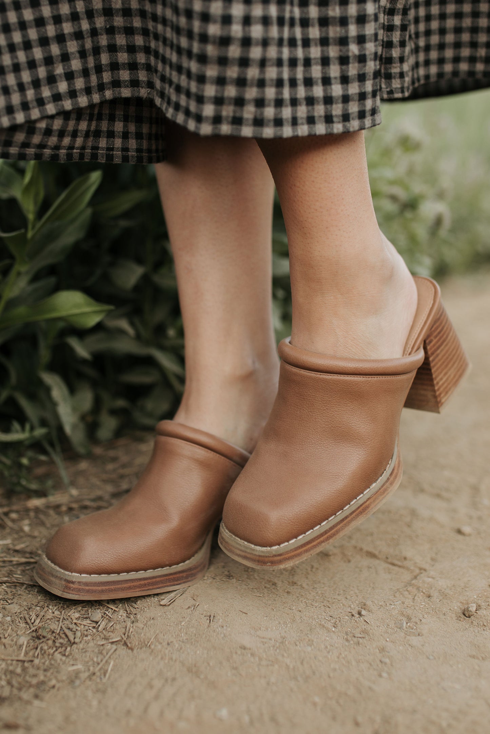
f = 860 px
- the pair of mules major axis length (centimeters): 31.7
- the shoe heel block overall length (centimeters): 7.8
